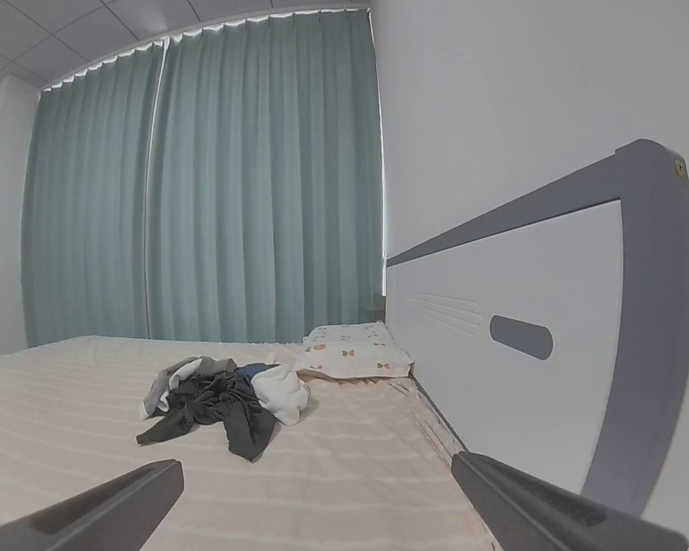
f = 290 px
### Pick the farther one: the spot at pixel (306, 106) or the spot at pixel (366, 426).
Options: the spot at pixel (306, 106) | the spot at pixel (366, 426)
the spot at pixel (306, 106)

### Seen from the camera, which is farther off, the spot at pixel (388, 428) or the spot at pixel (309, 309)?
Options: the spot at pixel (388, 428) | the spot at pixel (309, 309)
the spot at pixel (309, 309)

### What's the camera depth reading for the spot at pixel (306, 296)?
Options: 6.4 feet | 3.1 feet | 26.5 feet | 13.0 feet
6.4 feet

